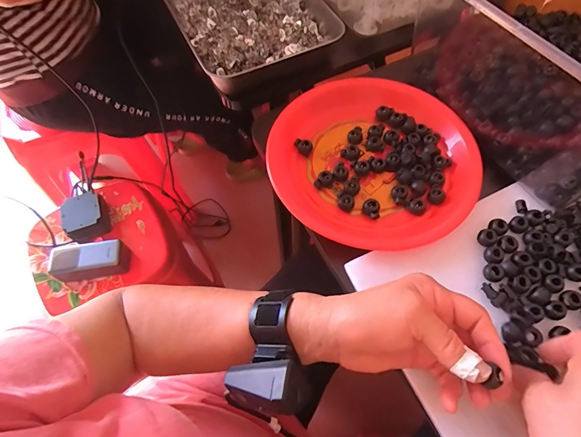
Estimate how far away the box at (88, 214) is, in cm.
72.1
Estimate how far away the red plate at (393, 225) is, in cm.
39.7
